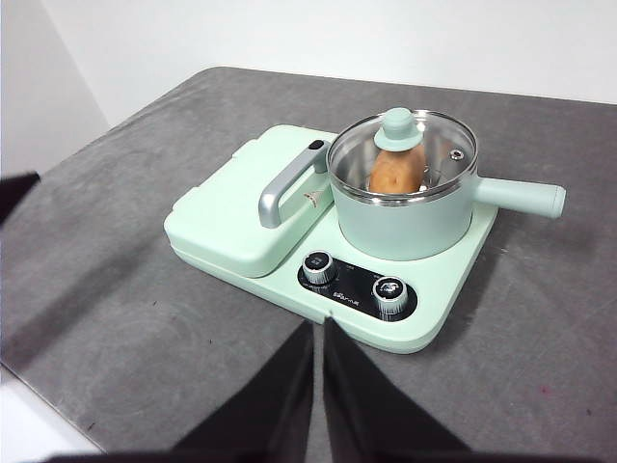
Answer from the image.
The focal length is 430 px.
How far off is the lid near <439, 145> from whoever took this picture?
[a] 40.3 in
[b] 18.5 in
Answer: b
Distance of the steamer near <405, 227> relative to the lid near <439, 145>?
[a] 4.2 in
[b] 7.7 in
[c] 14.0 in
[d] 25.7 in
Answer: a
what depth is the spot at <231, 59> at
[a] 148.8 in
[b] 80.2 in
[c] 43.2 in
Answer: c
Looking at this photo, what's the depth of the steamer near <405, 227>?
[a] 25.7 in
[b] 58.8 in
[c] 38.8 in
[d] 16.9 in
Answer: d
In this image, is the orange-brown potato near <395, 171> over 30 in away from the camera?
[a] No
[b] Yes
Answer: a
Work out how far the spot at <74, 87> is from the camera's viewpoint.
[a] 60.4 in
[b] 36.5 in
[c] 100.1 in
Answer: a
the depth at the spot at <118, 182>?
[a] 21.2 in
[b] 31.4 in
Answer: b
